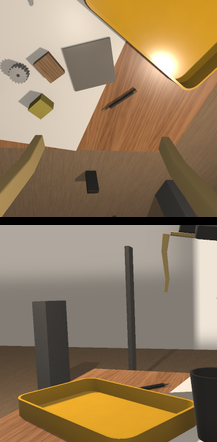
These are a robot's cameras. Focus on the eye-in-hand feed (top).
Query: Hey, is the hand aimed at the tile located at [90, 64] to within about 1cm?
A. No
B. Yes
Result: A
Query: left or right for the block located at [48, 67]
A. left
B. right
Result: A
Query: From the jaws, how far left or right is the gear?
A. left by 16cm
B. right by 16cm
Result: A
Query: sideways move needed to align with the tray?
A. left by 15cm
B. right by 15cm
Result: B
Query: Tell me how much farther the gripper must advance to line up with the tile located at [90, 64].
A. 49cm
B. 22cm
Result: B
Query: If the hand keeps moving straight where it points, how far until the fingertips are level with the gear?
A. 18cm
B. 12cm
Result: A
Query: In the wrist camera's image, what's the vertical gap between the tray and the gripper's pointing direction?
A. up by 7cm
B. down by 7cm
Result: A
